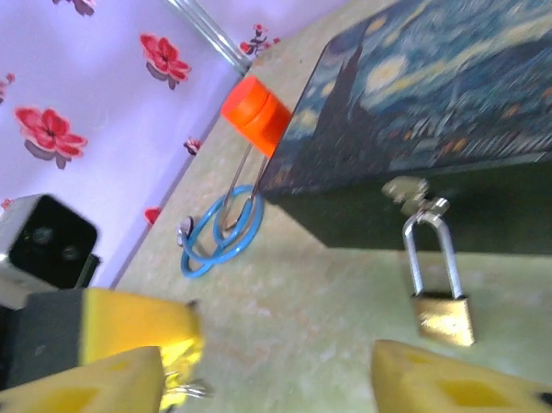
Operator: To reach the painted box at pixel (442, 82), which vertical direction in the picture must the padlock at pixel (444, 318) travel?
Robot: up
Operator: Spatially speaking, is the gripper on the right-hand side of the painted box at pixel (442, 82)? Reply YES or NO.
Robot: NO
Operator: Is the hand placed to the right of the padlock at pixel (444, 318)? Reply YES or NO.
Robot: NO
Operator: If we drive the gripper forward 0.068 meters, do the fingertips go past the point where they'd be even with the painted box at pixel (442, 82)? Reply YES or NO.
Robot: NO
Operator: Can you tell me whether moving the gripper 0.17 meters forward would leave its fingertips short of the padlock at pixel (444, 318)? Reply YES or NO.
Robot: NO
